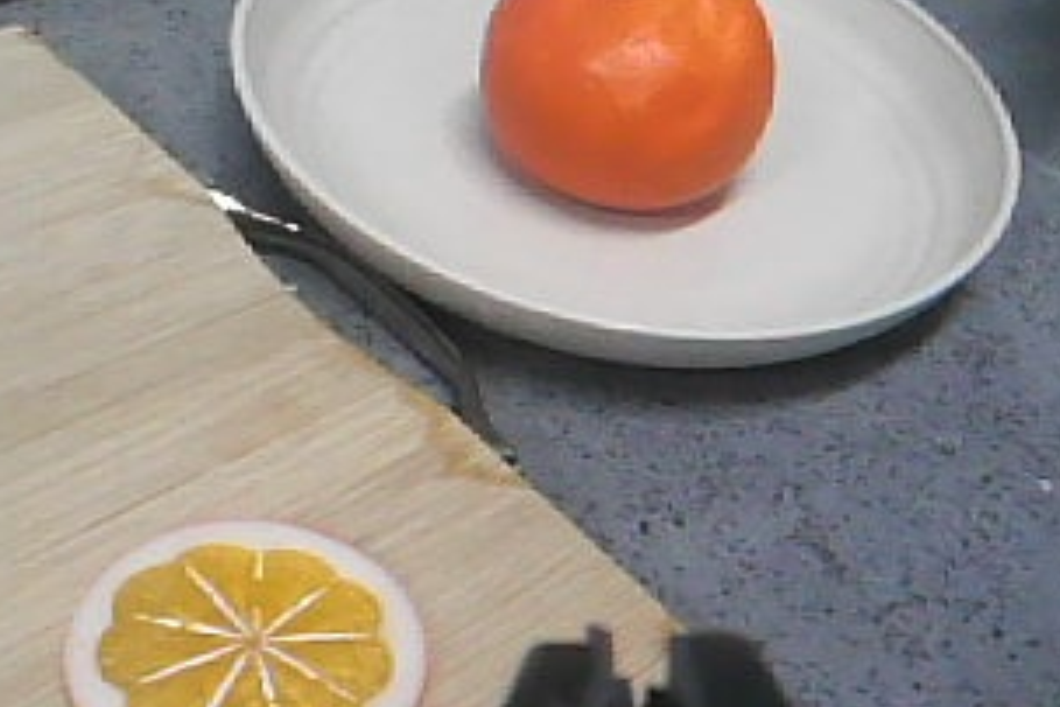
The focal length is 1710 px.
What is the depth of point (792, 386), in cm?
39.7
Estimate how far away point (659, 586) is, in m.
0.341
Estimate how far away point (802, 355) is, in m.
0.381
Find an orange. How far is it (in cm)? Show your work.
Position in the image: (627, 47)
Edges: (481, 71), (774, 71)
Size in pixels = 774 − 481 = 293 px
Real size ≈ 7.1 cm
Depth = focal length × real size / size in pixels = 1710 × 7.1 / 293 = 41.4 cm
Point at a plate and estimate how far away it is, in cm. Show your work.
Position in the image: (879, 187)
Edges: (231, 26), (1005, 220)
Size in pixels = √((1005 − 231)² + (220 − 26)²) = 798 px
Real size ≈ 19.3 cm
Depth = focal length × real size / size in pixels = 1710 × 19.3 / 798 = 41.4 cm
